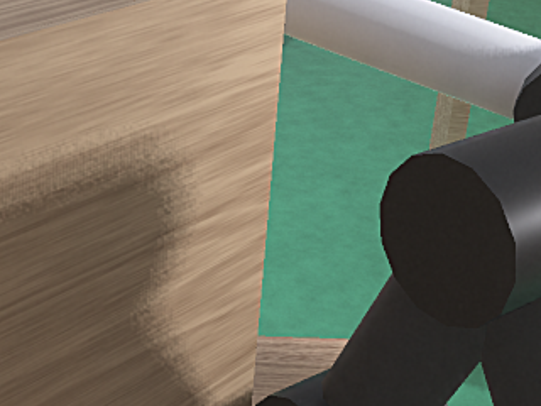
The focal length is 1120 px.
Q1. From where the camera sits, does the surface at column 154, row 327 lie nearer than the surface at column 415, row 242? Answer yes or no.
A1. no

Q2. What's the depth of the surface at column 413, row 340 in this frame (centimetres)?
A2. around 63.0 centimeters

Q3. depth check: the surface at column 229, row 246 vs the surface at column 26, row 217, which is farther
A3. the surface at column 229, row 246

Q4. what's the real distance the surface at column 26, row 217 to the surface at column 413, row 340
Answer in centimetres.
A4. around 22.4 centimeters

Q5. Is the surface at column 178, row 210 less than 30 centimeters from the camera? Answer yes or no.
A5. no

